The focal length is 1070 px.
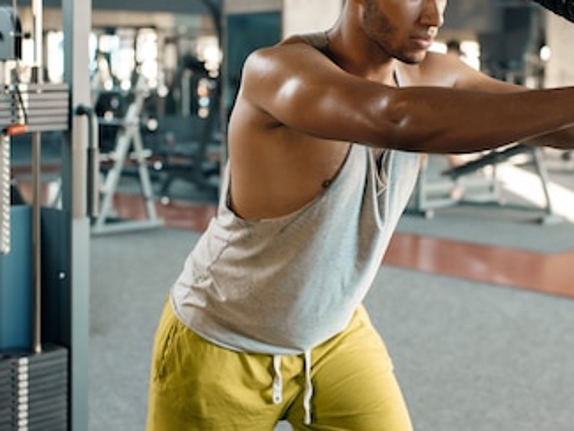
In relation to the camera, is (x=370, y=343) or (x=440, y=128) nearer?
(x=440, y=128)

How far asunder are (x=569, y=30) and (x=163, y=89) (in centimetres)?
561

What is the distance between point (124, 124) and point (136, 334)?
10.8 ft

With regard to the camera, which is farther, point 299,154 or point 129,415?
point 129,415

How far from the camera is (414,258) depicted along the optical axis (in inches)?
255

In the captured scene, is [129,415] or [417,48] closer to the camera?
[417,48]

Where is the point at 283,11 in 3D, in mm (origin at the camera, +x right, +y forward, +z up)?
(-31, 9274, 1774)

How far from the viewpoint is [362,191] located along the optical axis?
65.9 inches

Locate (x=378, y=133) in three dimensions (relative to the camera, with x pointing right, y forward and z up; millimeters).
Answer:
(116, 1352, 104)

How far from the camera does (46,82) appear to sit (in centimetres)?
236

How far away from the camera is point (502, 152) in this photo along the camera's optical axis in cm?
699

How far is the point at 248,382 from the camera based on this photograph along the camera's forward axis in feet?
5.79

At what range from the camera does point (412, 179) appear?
1.74m

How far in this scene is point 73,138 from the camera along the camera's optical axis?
240cm

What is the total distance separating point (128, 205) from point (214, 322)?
737cm

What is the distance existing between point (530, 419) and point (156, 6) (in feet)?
45.6

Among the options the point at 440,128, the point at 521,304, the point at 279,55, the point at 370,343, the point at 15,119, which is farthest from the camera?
the point at 521,304

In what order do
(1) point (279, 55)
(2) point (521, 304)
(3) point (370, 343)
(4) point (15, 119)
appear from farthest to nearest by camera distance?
(2) point (521, 304) → (4) point (15, 119) → (3) point (370, 343) → (1) point (279, 55)

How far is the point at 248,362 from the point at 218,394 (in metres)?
0.07

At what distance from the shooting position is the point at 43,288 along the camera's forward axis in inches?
98.4

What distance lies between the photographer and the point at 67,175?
2409 mm

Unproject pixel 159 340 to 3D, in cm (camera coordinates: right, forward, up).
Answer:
(-22, 185, -21)

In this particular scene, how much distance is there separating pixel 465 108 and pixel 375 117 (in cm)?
12
